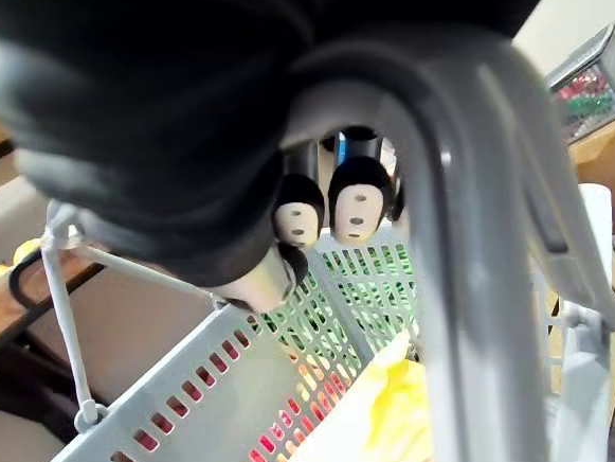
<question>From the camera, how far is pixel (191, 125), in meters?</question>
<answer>Approx. 0.052 meters.</answer>
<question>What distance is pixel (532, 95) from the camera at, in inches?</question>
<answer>Approx. 2.0 inches.</answer>
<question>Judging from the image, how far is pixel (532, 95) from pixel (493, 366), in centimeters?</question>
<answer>Approx. 4.2 centimeters.</answer>
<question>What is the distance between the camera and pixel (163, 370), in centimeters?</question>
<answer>Approx. 23.8 centimeters.</answer>
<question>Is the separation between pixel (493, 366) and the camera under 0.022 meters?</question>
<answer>No.</answer>
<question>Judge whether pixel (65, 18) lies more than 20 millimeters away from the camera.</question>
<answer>Yes.</answer>
